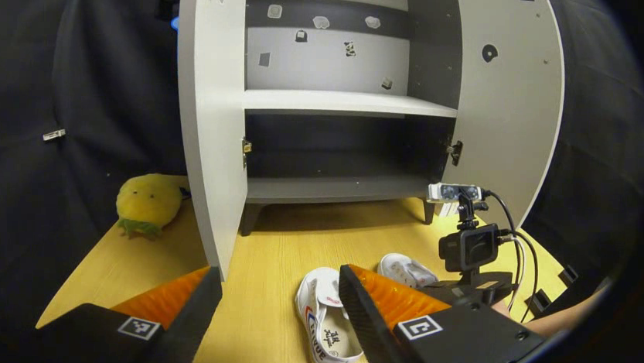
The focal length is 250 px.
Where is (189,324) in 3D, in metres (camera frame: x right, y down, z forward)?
(-0.057, 0.080, 0.086)

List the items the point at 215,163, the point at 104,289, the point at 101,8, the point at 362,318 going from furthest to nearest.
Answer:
the point at 101,8
the point at 104,289
the point at 215,163
the point at 362,318

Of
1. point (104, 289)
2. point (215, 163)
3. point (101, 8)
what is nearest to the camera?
point (215, 163)

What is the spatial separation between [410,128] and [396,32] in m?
0.34

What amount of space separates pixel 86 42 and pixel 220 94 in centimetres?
80.7

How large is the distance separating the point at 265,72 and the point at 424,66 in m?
0.45

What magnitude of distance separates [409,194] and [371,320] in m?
0.46

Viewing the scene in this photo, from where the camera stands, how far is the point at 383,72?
2.147ft

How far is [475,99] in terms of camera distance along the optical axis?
1.336ft

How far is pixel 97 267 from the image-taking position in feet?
1.03

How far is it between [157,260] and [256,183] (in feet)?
0.93

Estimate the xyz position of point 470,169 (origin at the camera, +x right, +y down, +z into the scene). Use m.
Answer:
(0.310, -0.016, 0.446)

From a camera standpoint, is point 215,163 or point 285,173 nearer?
point 215,163

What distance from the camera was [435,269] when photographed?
0.46 m

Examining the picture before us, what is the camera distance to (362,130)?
723 millimetres

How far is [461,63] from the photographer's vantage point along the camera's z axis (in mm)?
426

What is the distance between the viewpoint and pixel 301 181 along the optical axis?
1.743 ft

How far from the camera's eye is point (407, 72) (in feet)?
2.18

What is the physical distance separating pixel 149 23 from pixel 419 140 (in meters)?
0.93

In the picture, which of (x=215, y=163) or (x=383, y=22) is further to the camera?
(x=383, y=22)

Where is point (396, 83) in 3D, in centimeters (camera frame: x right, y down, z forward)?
(23.8, -32.7, 67.5)

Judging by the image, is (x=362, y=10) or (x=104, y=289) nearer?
(x=104, y=289)

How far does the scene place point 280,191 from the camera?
486 mm
